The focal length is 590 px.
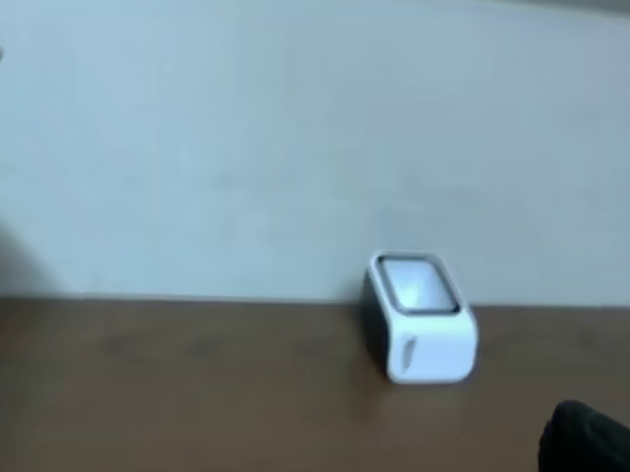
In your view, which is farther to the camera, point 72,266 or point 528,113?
point 528,113

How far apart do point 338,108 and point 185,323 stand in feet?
0.923

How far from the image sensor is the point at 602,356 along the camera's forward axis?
67.6 cm

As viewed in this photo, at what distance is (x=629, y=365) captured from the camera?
662mm

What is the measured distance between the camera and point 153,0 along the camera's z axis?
0.545 metres

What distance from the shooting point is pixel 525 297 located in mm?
772

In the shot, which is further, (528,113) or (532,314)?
(532,314)

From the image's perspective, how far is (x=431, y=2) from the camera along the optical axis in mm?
606

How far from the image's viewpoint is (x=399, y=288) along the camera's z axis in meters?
0.593

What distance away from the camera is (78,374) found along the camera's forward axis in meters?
0.505

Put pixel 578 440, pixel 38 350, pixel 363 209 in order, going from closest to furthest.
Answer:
pixel 578 440 < pixel 38 350 < pixel 363 209

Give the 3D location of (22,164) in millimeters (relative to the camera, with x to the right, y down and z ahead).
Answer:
(-302, -74, 573)

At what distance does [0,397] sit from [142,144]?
0.908 feet

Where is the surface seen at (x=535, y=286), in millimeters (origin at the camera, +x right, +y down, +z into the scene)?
(277, 63, 768)

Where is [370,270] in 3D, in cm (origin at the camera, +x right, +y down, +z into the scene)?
(5.5, 3.5, 61.0)

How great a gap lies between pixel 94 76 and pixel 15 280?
0.243 m

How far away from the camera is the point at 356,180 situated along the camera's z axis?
660mm

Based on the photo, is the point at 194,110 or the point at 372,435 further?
the point at 194,110

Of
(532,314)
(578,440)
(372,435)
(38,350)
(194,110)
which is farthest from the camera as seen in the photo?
(532,314)

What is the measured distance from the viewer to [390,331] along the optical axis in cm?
55.3

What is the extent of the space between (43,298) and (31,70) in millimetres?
244

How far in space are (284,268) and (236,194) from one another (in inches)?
4.24

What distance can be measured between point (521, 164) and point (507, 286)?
0.158 meters
